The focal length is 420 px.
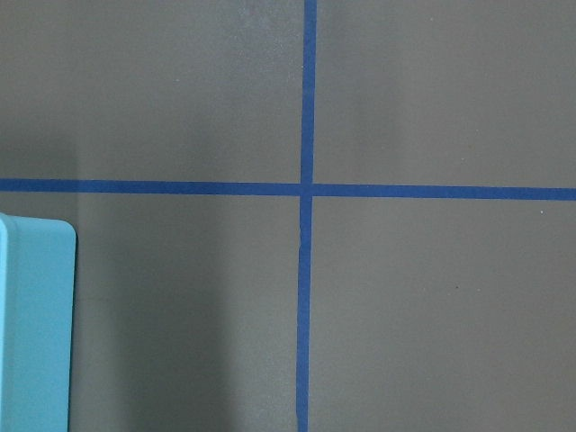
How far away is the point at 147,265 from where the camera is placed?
1.132ft

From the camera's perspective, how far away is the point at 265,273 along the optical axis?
348 millimetres

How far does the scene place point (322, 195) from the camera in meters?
0.349

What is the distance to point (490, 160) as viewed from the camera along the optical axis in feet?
1.158

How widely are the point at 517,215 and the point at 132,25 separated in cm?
36.0

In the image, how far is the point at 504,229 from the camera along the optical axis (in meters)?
0.354

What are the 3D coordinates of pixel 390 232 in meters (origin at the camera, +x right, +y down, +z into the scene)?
(0.086, 0.015, 0.351)

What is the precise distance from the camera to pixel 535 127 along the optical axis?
35.4 cm

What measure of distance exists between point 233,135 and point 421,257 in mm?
189

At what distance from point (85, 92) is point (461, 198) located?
1.068 ft

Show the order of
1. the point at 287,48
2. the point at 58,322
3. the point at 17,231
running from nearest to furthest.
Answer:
the point at 17,231 < the point at 58,322 < the point at 287,48

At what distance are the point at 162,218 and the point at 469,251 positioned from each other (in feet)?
0.855

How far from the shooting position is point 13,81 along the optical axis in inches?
13.35

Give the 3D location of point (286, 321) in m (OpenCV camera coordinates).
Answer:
(-0.001, 0.090, 0.350)

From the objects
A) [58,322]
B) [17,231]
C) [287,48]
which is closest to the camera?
[17,231]

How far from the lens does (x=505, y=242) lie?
1.164 feet

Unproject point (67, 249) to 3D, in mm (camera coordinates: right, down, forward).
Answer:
(-173, 28, 326)

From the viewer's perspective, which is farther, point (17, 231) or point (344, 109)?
point (344, 109)

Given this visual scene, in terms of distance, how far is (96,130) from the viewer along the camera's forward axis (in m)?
0.342

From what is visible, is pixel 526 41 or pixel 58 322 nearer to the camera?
pixel 58 322

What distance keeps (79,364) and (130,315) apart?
58mm

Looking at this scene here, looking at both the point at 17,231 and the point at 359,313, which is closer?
the point at 17,231

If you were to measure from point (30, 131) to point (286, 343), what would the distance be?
0.902 ft
